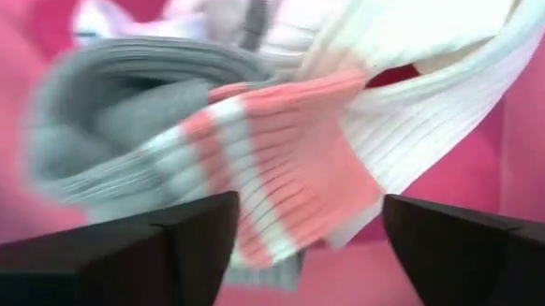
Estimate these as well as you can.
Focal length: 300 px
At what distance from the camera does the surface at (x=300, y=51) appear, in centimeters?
Roughly 10 cm.

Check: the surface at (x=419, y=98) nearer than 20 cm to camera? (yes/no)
Yes

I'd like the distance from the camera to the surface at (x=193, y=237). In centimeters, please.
Close to 7 cm.

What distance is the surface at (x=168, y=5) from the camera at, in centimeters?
14 cm or so.

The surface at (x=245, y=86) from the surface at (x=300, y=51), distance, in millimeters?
Somewhere around 22 mm.

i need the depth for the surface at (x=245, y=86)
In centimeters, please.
10 cm or so.

